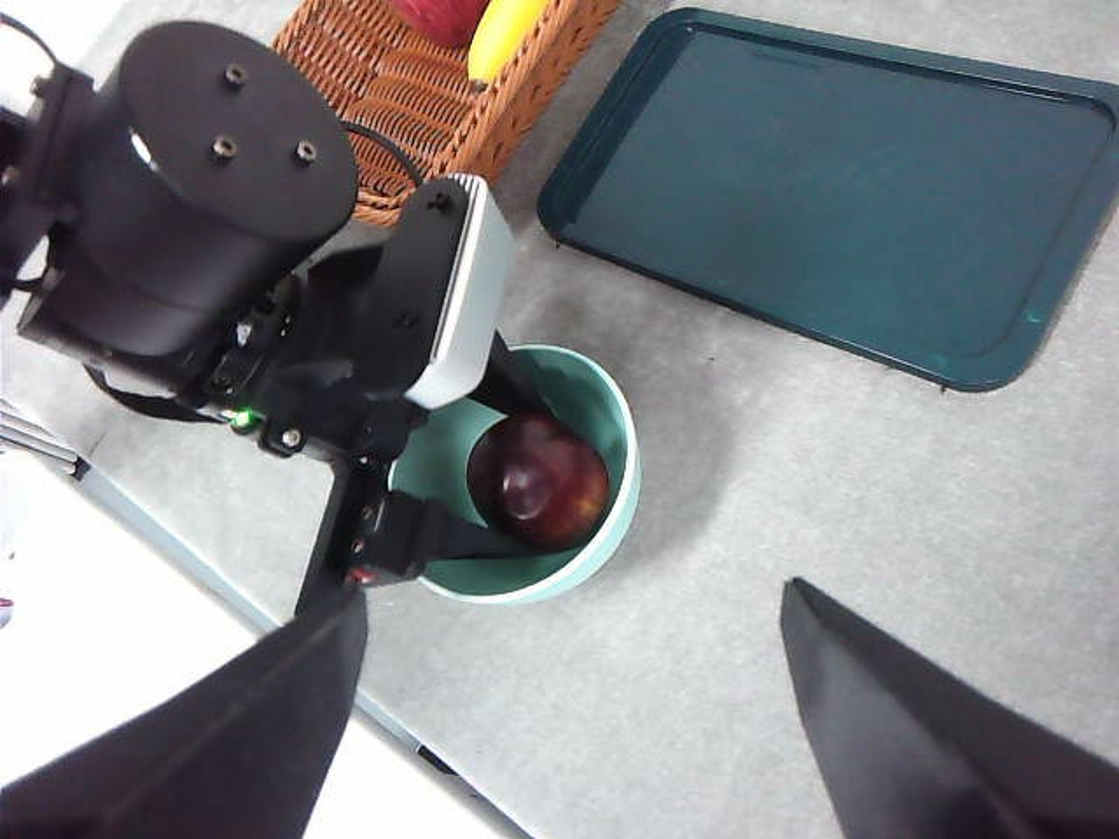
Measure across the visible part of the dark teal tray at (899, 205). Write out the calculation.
True size: about 26.6 cm
Opposite edges: (611, 84), (1083, 255)
Size in pixels = sqrt((1083 - 611)^2 + (255 - 84)^2) = 502 px
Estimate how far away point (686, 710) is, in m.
0.331
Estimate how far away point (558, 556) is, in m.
0.344
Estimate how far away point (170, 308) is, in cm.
20.4
